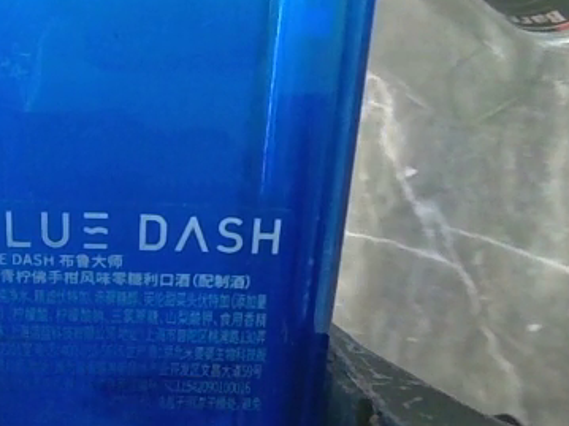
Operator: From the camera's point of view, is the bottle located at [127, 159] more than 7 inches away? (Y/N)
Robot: N.
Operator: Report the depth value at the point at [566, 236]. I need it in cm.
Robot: 39
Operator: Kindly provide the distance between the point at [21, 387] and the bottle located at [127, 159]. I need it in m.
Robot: 0.04
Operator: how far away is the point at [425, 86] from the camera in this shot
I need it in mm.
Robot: 500
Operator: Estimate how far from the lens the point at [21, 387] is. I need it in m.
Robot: 0.10
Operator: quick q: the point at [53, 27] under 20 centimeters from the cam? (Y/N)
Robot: Y.
